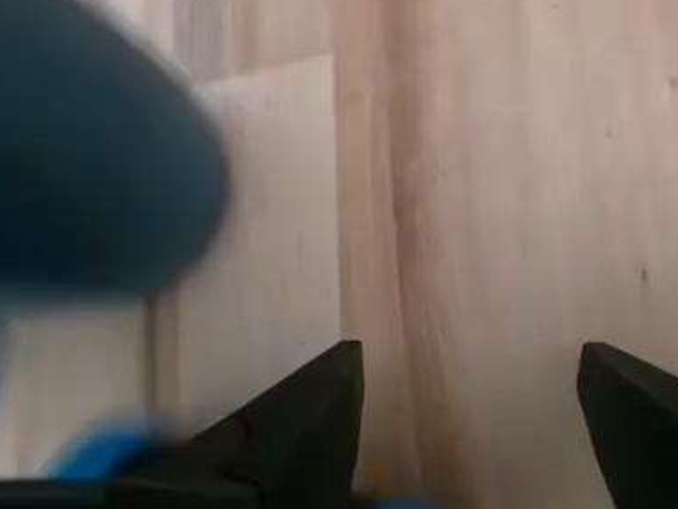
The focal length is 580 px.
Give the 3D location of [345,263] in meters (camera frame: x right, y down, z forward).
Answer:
(0.002, 0.002, 0.130)

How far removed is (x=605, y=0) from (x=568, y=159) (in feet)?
0.112

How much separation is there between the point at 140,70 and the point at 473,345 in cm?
8.2

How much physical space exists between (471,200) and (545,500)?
0.201 ft

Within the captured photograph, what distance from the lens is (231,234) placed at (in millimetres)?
143

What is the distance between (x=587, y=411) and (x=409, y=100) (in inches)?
2.97

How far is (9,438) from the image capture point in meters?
0.163

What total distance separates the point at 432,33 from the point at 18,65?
0.264 ft

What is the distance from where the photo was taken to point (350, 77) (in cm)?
13.6

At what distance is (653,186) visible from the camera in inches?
4.10

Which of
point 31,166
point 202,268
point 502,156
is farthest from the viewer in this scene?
point 202,268

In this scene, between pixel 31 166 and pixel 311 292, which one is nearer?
pixel 31 166

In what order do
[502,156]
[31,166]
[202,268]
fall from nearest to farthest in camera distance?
[31,166] < [502,156] < [202,268]

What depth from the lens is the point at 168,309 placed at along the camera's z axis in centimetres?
14.6

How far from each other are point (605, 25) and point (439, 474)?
9.7 centimetres

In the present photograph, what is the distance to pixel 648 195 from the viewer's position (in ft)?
0.343

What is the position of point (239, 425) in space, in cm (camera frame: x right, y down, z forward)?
(-1.2, 2.2, 7.4)

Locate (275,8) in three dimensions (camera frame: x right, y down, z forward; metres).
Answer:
(-0.015, -0.061, 0.148)

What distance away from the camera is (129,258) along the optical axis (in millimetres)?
122

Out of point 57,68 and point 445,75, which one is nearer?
point 57,68

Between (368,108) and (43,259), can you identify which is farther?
(368,108)

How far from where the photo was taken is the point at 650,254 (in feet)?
0.336

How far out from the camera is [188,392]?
0.463ft
